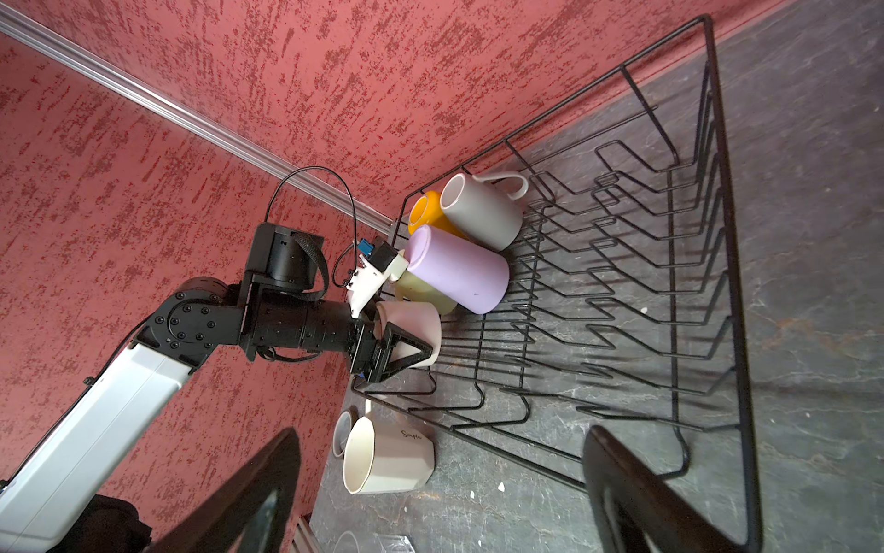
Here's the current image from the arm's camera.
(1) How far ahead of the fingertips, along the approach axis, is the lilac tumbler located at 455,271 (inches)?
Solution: 11.0 in from the fingertips.
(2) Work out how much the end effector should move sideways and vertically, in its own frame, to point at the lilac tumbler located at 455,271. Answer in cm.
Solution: Aligning the claw with the lilac tumbler located at 455,271 in the tool frame takes 2.7 cm to the right and 8.8 cm down.
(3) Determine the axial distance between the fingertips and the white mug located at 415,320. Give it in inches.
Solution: Still 10.9 in.
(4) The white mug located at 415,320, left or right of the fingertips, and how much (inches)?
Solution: 0.9 in to the left or so.
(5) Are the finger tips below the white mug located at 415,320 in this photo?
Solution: Yes.
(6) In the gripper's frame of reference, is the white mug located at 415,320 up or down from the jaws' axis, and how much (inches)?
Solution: The up/down offset of the white mug located at 415,320 from the tool axis, in gripper coordinates, is 6.1 in down.
